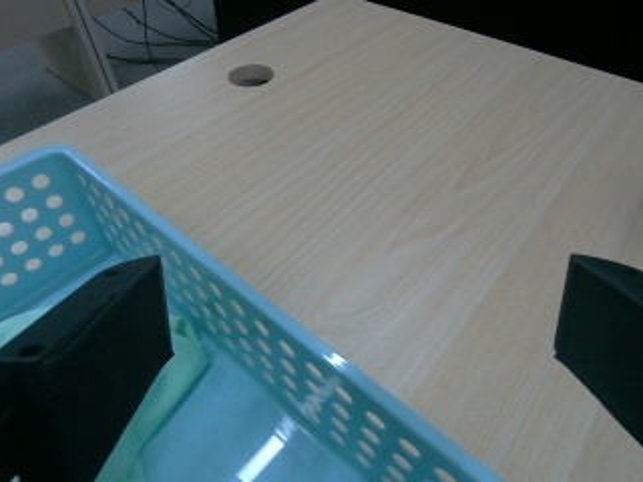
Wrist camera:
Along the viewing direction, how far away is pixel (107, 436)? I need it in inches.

approx. 2.8 in

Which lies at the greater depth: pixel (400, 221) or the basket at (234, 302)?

pixel (400, 221)

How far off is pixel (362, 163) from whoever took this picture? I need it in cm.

approx. 36.9 cm

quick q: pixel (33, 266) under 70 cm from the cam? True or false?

true

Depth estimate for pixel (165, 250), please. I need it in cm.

approx. 22.0 cm

